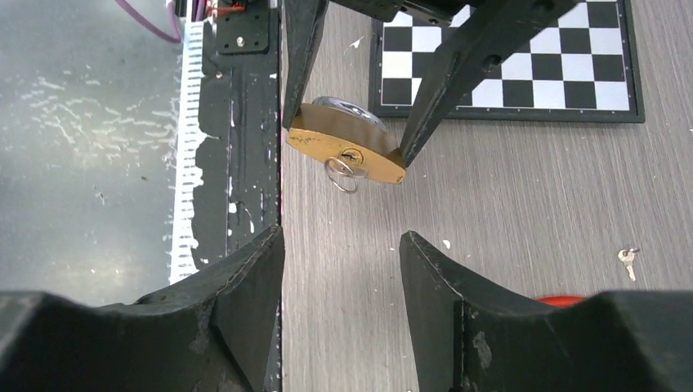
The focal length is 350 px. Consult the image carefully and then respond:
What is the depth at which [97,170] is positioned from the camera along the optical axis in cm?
44.2

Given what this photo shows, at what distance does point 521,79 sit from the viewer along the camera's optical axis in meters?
0.416

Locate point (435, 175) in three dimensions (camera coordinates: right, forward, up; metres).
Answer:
(0.104, 0.420, 0.025)

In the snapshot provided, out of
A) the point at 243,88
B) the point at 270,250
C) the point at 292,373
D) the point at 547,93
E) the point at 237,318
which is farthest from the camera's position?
the point at 243,88

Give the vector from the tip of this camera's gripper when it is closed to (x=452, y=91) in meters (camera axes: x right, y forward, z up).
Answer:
(0.055, 0.025, 0.069)

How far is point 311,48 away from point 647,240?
0.434 metres

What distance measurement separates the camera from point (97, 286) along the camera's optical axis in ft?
1.355

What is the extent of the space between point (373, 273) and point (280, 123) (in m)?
0.217

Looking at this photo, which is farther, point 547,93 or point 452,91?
point 547,93

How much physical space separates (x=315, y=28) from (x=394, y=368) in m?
0.348

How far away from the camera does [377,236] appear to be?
41.0 cm

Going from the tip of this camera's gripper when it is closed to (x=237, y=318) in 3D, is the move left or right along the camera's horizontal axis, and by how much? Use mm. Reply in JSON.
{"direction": "left", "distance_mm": 24}

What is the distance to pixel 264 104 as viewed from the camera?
1.477 feet

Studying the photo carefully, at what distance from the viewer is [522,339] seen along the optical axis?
0.163 ft

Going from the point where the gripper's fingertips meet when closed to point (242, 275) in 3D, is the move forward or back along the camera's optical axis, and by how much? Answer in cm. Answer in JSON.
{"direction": "back", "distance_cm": 5.6}

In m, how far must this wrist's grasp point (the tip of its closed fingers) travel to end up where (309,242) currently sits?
0.269

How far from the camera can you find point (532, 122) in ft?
1.399

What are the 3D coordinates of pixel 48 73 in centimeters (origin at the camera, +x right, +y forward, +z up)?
(-40.7, 47.4, 16.7)

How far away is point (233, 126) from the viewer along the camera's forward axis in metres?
0.445

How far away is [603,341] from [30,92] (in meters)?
0.646

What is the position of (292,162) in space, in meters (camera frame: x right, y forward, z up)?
(-0.068, 0.434, 0.042)

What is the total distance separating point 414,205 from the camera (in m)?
0.415

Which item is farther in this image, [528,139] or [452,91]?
[528,139]

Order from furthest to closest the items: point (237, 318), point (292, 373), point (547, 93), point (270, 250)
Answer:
point (547, 93), point (292, 373), point (270, 250), point (237, 318)

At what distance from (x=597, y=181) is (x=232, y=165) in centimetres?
43.5

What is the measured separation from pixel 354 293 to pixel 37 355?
378 millimetres

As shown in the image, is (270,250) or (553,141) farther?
(553,141)
